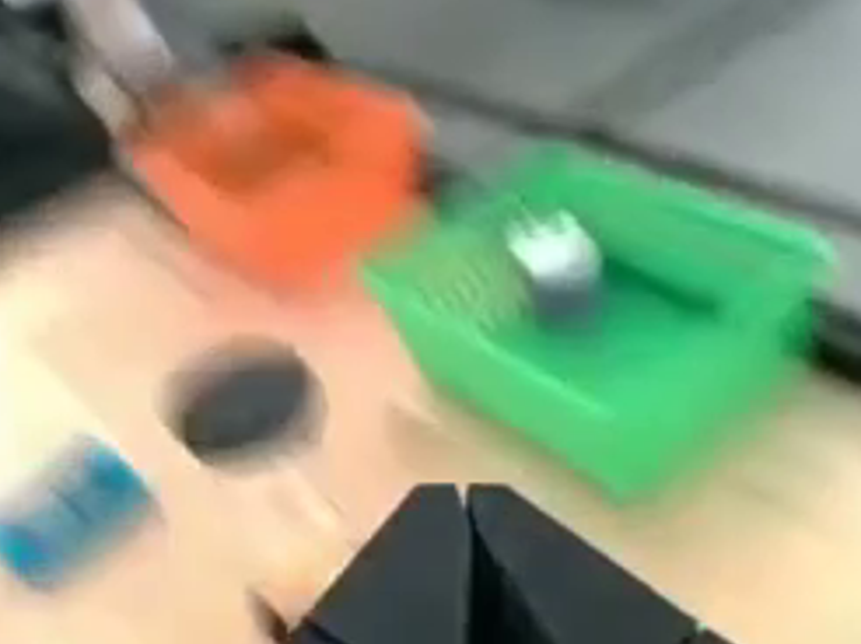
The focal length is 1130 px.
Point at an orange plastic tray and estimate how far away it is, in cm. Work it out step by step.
Location: (267, 218)
Edges: (189, 233), (385, 92)
Apparent size = sqrt((385 - 189)^2 + (233 - 92)^2) = 241 px
Physical size ≈ 13.2 cm
Depth = focal length * physical size / apparent size = 1130 * 13.2 / 241 = 61.9 cm
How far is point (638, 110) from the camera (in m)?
2.531
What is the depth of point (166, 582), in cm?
44.4
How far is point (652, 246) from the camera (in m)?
0.478
